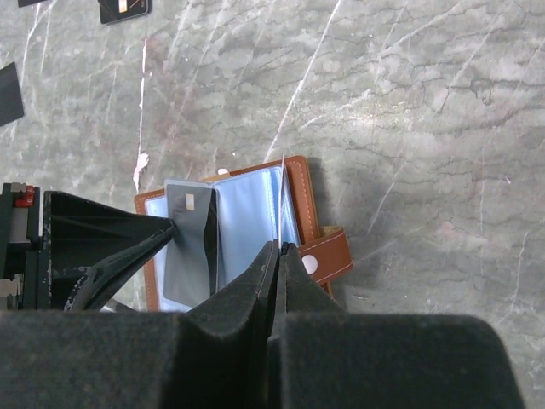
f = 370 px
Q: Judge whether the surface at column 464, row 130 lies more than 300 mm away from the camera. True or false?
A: False
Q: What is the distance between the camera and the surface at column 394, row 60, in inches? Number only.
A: 7.2
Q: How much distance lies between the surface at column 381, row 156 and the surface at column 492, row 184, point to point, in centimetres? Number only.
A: 5.5
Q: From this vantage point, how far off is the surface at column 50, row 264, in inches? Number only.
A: 7.5
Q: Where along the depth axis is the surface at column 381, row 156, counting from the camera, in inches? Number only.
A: 7.6
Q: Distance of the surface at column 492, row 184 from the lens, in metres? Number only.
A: 0.166
